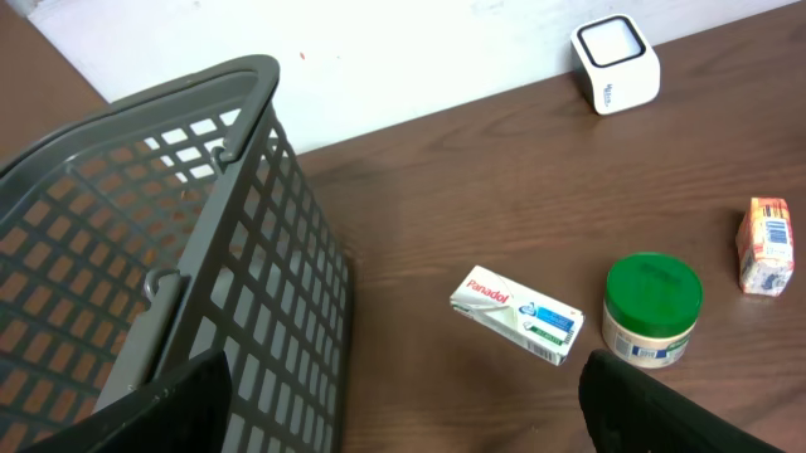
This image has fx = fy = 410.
How far does the hand have to reach forward to get level with the small orange box at column 765, row 240? Spell it out.
two hundred thirty-one millimetres
Question for the scene: gripper goes 190 millimetres ahead in its facing direction — is the white Panadol box at column 522, row 313 still beyond it?
yes
If I wanted my jaws lined up with the green-lidded jar at column 652, row 296, how far would I slide sideways? Spell it out.
one hundred eighty-seven millimetres to the right
